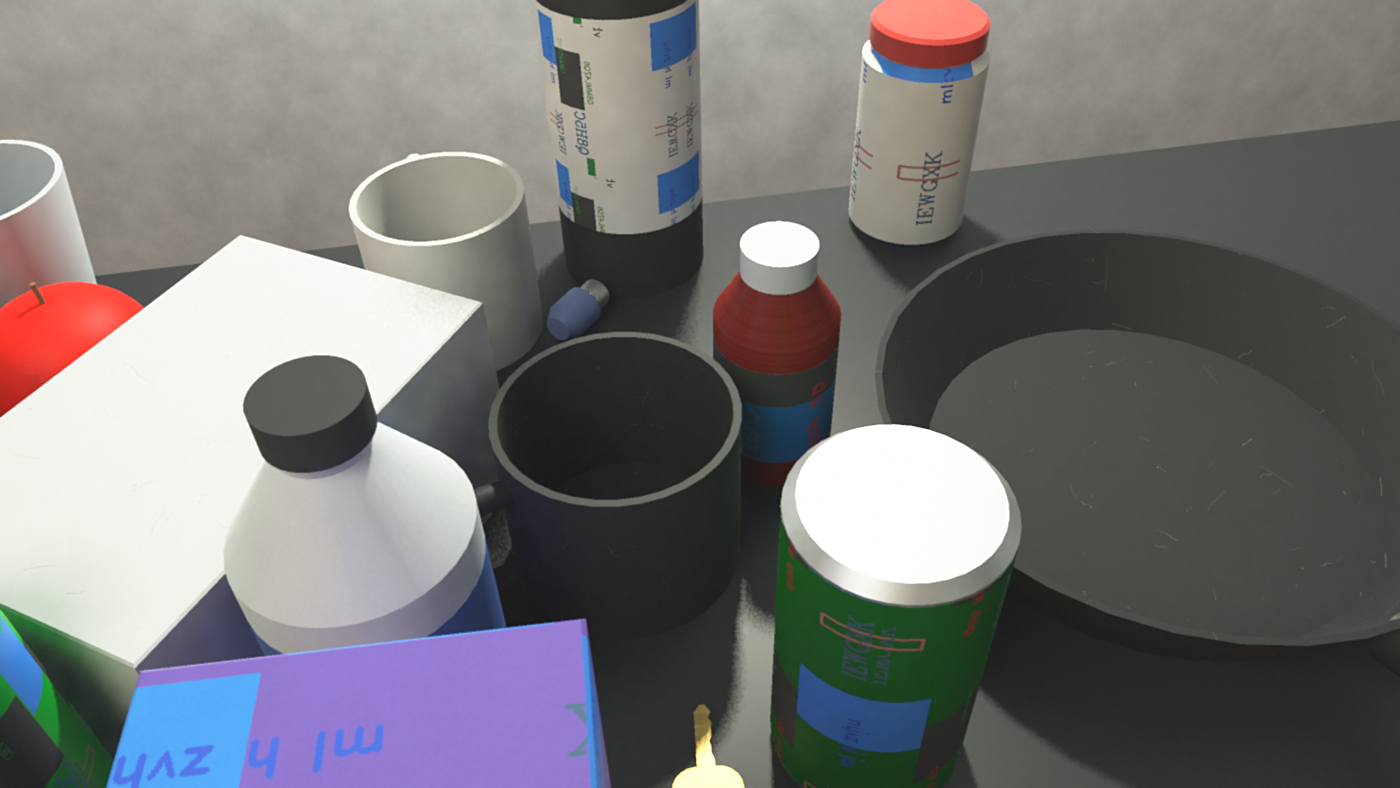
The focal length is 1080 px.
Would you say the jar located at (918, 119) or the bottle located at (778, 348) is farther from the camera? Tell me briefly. The jar is farther.
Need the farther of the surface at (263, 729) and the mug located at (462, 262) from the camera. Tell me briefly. The mug located at (462, 262), I'd say.
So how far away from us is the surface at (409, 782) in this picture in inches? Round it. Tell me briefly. 6 inches.
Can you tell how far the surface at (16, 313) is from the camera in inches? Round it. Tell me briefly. About 18 inches from the camera.
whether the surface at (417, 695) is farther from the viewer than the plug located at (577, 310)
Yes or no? No.
